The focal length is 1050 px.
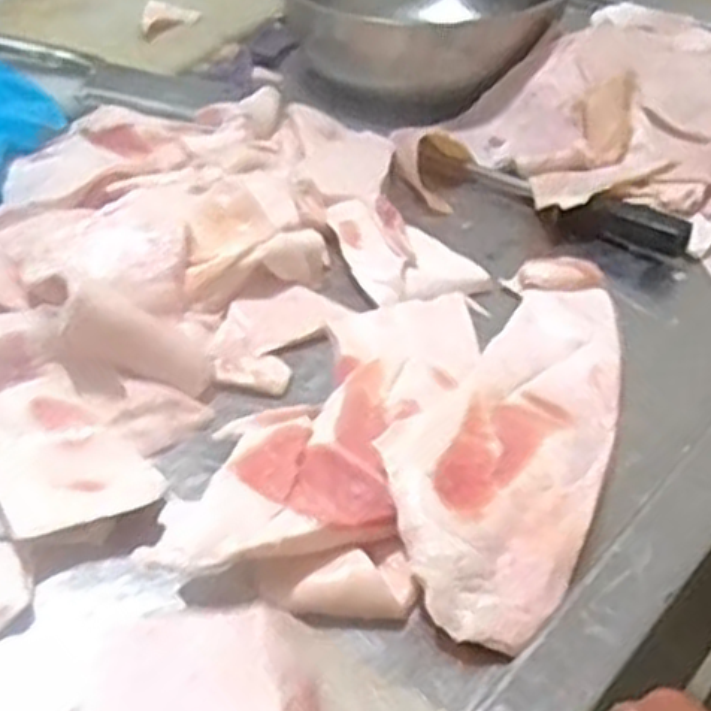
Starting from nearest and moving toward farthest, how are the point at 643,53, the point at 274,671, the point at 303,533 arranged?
1. the point at 274,671
2. the point at 303,533
3. the point at 643,53

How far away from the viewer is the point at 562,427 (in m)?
0.73

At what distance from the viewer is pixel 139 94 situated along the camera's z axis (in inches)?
44.40

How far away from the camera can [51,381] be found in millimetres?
742

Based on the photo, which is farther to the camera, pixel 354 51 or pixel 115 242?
pixel 354 51

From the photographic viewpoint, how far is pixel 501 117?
3.660 feet

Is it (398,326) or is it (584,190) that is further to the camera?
(584,190)

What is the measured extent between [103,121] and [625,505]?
2.119ft

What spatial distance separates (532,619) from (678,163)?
0.53 m

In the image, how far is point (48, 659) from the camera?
24.03 inches

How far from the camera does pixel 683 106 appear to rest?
1.03m

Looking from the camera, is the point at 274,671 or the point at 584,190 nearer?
the point at 274,671

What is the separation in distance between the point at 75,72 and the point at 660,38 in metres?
0.61

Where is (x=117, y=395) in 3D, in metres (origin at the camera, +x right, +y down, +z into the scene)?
(-0.173, 0.029, 0.754)

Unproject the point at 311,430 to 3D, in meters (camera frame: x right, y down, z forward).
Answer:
(-0.029, 0.050, 0.692)

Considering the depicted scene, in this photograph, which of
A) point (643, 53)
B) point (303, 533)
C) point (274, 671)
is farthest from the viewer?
point (643, 53)

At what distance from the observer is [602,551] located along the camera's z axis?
67.4 centimetres

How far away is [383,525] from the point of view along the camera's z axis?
65.4 centimetres

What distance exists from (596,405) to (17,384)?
0.42 meters

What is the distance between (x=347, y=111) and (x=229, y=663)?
792 millimetres

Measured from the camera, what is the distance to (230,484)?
63.8 centimetres

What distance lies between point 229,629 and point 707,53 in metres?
0.81

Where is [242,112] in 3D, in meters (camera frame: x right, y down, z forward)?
(-0.109, -0.234, 1.021)
